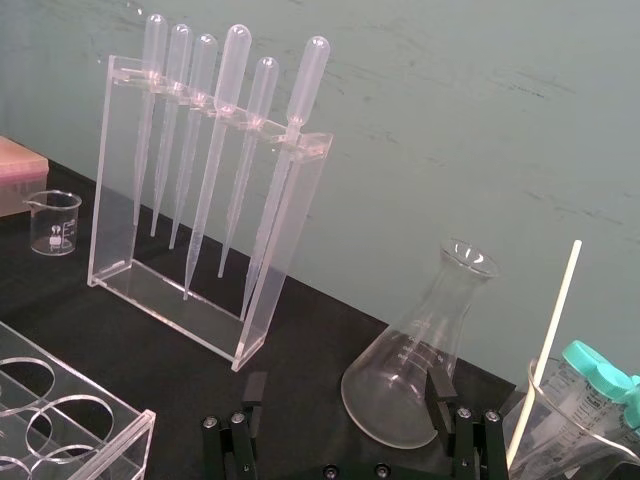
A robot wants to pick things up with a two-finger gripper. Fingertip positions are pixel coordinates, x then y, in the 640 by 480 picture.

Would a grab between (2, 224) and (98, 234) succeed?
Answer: Yes

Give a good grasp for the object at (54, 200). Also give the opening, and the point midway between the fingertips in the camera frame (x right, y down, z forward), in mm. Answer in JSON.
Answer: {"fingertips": [[10, 226], [92, 229]], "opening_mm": 63, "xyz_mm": [-250, -17, 361]}

